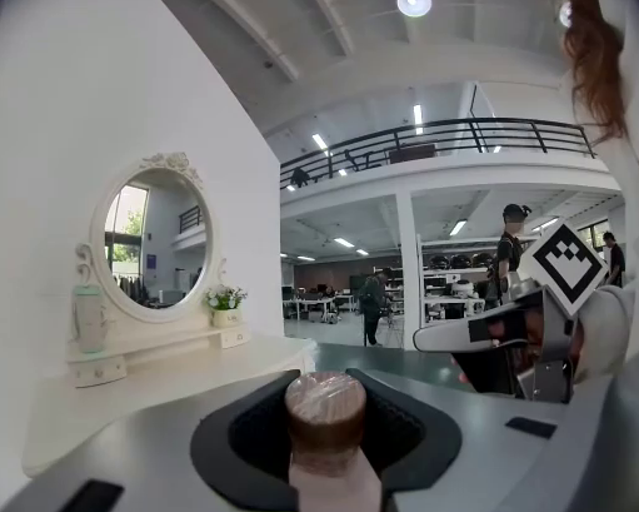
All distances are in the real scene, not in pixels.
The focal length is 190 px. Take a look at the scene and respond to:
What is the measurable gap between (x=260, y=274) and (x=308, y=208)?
2569 millimetres

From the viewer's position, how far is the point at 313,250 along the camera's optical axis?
4887 mm

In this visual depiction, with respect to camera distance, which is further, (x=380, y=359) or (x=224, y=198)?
(x=380, y=359)

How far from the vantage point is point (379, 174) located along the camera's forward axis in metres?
2.872

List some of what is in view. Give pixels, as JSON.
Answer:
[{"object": "small pale bottle", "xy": [332, 482]}]

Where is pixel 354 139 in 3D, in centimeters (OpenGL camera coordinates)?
(65.0, 224.7, -334.4)

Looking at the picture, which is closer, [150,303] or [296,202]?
[150,303]

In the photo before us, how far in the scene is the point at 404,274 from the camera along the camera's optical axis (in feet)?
8.392

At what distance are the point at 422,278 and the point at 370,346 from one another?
1509 mm

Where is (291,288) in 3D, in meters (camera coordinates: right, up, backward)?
(-0.770, -0.898, -5.144)

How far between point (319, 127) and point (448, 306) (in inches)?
184.44

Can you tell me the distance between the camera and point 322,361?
2.490 metres

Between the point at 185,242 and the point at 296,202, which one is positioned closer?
the point at 185,242

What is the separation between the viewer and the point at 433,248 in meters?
2.716

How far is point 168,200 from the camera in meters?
0.680

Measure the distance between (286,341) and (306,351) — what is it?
14.4 cm

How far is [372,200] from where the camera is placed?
3093mm

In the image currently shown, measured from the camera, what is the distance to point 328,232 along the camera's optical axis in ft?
15.523
